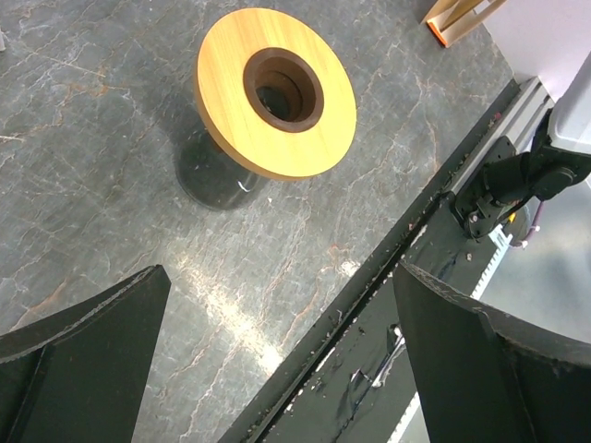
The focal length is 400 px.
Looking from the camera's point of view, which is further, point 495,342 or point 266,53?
point 266,53

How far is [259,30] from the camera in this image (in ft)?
0.866

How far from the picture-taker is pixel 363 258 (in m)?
0.456

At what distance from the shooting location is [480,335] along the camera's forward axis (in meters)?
0.086

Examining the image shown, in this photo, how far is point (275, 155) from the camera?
25.1 cm

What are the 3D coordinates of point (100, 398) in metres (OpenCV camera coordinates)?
(-0.047, 0.042, 0.093)

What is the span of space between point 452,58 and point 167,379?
603mm

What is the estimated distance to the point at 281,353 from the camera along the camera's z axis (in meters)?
0.380

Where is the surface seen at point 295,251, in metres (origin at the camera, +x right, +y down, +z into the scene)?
(0.000, 0.031, 0.412)

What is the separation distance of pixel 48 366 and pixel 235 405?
0.308 metres

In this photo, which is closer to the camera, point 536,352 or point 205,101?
point 536,352

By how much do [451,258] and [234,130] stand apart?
1.265ft

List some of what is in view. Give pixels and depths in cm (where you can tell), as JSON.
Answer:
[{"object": "tan wooden ring", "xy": [228, 111]}, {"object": "dark cup", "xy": [214, 175], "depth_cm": 38.3}]

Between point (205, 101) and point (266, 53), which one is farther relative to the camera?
point (266, 53)

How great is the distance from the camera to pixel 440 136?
0.573 meters

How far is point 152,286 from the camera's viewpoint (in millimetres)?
130

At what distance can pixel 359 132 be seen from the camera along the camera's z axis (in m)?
0.493

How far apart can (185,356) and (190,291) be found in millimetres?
55
